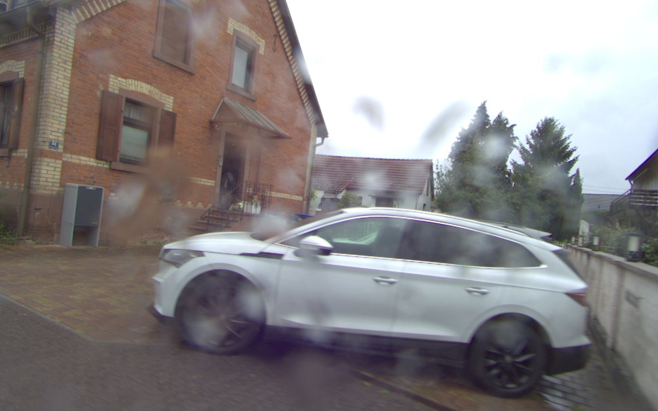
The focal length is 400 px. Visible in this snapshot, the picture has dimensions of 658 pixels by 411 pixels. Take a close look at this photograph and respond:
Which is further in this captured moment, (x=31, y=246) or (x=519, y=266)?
(x=31, y=246)

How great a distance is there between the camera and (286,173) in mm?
15568

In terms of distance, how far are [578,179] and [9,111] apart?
48.4 metres

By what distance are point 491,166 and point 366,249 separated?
951 inches

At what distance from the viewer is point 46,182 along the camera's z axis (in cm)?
840

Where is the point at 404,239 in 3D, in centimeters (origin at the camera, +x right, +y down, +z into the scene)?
(74, 32, 396)

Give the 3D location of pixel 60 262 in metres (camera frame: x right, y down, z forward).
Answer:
(-4.71, 0.97, 7.10)

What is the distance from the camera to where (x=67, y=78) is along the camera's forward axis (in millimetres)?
8619

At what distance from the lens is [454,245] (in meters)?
3.86

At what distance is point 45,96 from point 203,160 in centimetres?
428

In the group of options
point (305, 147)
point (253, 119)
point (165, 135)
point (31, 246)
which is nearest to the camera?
point (31, 246)

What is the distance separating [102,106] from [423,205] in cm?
2667

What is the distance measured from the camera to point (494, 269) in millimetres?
3909

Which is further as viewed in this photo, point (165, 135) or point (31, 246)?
point (165, 135)

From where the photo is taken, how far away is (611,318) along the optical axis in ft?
18.5

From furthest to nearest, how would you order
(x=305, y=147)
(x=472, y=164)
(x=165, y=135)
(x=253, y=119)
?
(x=472, y=164) → (x=305, y=147) → (x=253, y=119) → (x=165, y=135)

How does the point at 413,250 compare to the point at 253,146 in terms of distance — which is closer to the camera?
the point at 413,250

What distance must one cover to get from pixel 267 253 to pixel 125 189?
7602mm

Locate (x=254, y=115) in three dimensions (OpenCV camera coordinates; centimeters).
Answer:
(-237, -277, 1306)

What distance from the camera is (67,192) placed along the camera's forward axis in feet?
28.3

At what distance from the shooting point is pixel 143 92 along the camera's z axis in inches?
401

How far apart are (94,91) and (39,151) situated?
5.74 feet

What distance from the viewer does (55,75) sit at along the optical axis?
841 centimetres
